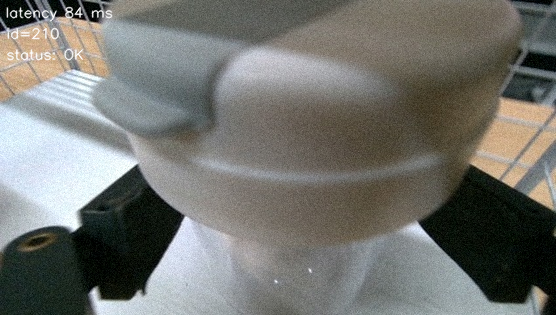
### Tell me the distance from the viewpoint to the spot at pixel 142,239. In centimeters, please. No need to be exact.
7

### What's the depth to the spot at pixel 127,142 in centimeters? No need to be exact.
20

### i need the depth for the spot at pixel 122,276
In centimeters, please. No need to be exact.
7

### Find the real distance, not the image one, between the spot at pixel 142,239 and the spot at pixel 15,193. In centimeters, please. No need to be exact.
16

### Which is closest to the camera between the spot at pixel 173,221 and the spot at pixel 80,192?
spot at pixel 173,221

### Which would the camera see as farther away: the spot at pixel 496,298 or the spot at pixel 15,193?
spot at pixel 15,193

